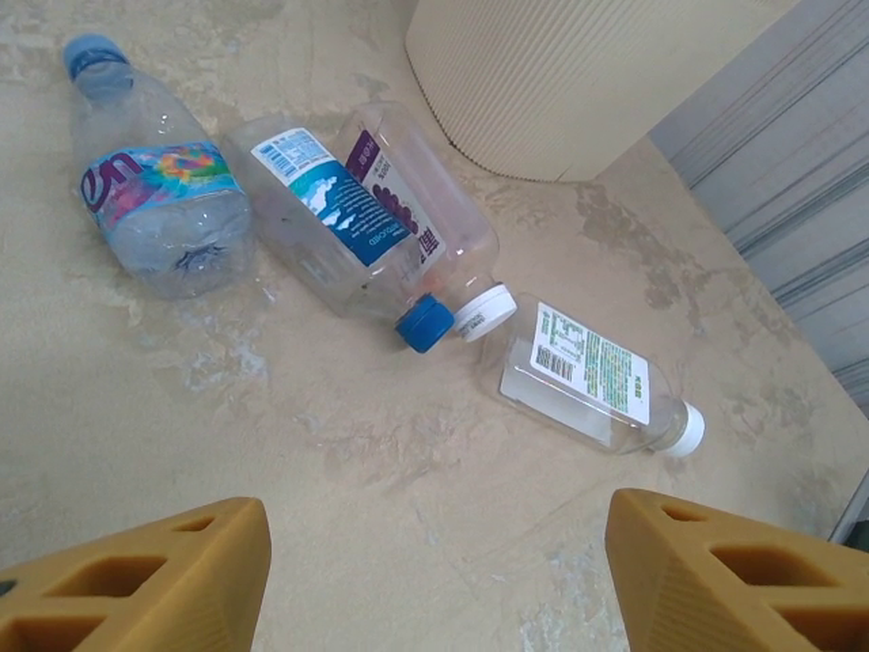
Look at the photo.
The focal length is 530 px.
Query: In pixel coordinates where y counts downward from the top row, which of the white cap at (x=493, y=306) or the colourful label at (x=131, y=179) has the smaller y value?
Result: The colourful label.
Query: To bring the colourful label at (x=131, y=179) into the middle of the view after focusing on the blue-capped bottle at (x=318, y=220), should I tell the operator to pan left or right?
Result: Left.
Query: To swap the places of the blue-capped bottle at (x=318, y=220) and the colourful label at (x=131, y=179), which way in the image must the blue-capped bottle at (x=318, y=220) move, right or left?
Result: Left.
